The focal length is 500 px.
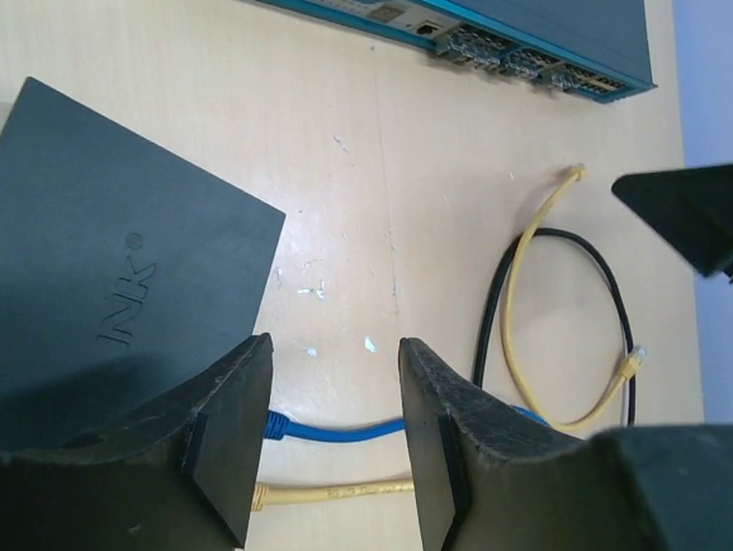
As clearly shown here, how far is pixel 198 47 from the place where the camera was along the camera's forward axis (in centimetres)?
21.2

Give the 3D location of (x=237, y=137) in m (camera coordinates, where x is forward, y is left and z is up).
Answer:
(0.222, 0.058, 0.061)

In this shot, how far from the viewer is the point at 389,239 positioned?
28.5 centimetres

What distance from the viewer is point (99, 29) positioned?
185 millimetres

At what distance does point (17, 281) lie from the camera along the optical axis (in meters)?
0.14

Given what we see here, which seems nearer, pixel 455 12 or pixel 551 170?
pixel 455 12

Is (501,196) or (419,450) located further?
(501,196)

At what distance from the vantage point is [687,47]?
2.289ft

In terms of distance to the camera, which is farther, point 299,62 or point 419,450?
point 299,62

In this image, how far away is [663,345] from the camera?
0.60m

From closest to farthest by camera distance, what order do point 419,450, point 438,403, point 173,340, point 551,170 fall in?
point 438,403 → point 419,450 → point 173,340 → point 551,170

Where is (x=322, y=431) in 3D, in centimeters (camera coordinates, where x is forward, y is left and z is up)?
(23.7, 2.1, -7.5)

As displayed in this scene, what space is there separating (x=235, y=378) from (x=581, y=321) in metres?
0.41

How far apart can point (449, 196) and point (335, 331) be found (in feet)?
0.42

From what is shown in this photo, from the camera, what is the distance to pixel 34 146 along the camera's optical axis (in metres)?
0.15

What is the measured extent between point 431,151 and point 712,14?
0.62 m

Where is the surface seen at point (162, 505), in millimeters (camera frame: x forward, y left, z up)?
(67, 28, -32)

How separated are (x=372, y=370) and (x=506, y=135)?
0.714ft

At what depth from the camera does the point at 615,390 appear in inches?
18.73

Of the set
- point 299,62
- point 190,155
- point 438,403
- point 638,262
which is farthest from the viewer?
point 638,262

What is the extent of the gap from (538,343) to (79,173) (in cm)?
33.9

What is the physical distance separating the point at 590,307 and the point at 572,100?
0.19m

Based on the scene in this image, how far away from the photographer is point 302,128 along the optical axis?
0.25 m
